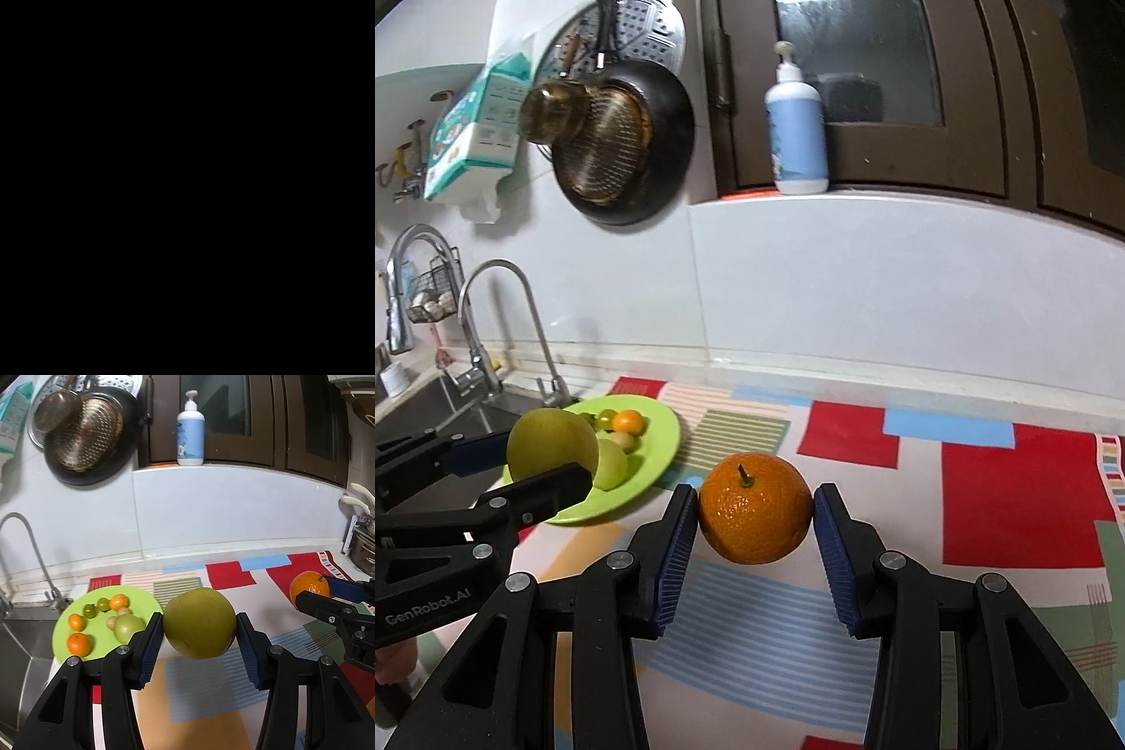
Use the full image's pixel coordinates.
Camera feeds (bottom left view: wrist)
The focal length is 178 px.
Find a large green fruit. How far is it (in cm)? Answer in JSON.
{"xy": [199, 623], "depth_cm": 9.9}
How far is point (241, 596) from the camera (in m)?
0.363
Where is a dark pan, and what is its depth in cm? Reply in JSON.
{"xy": [92, 439], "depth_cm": 21.0}
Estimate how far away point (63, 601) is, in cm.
32.7
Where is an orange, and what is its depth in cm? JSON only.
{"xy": [310, 588], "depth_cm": 13.1}
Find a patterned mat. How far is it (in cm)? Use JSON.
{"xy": [201, 689], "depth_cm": 20.0}
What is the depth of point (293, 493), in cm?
40.0
